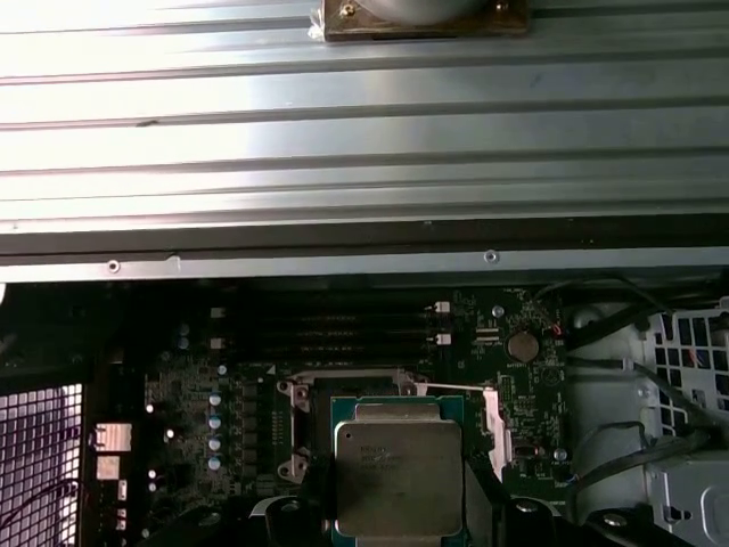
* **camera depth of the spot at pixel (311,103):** 352 millimetres
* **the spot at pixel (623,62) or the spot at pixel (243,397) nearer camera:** The spot at pixel (243,397)
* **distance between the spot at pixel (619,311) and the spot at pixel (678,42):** 217 millimetres
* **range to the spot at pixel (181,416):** 305 millimetres
